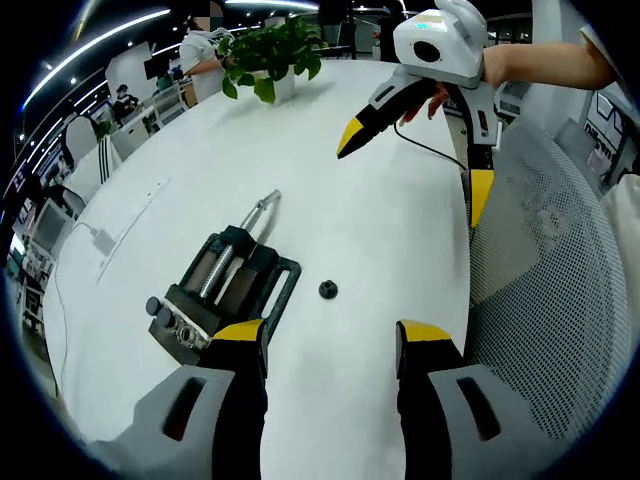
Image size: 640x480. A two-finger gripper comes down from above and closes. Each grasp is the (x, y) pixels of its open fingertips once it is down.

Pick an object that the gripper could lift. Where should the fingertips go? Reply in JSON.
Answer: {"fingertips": [[327, 308], [329, 275]]}

